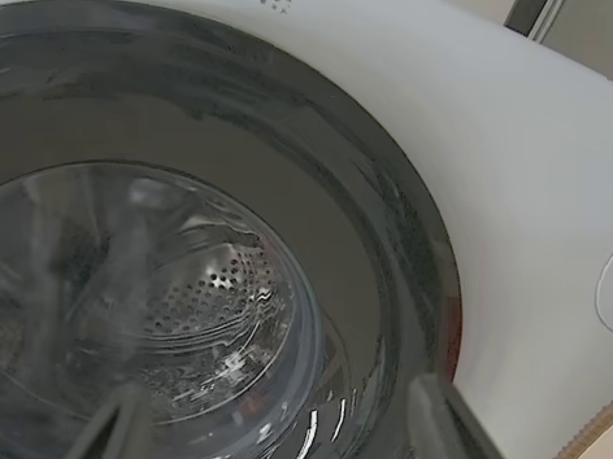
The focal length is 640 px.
From where the picture was taken, the point at <100, 18> is about 39 cm away.
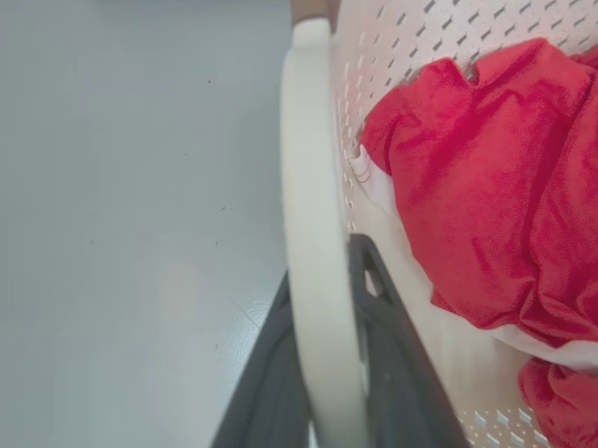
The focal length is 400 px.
From where the picture was taken, the point at <531, 97> is about 19 cm away.
